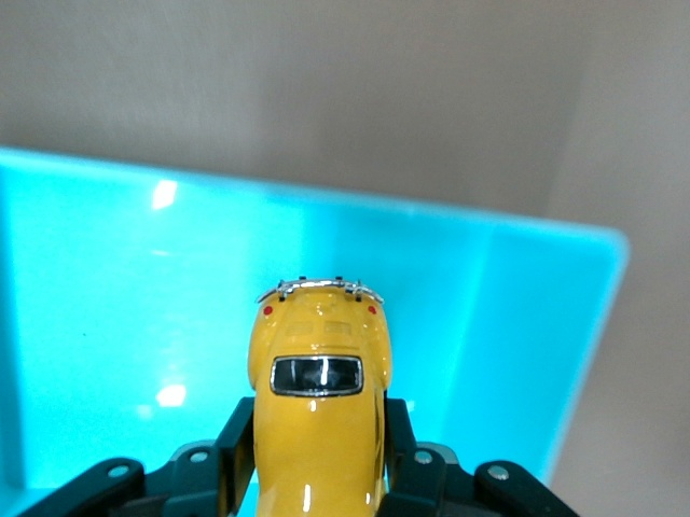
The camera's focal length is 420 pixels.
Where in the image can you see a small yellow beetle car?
x=318, y=414
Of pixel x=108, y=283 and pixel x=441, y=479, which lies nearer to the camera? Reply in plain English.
Pixel x=441, y=479 sits closer.
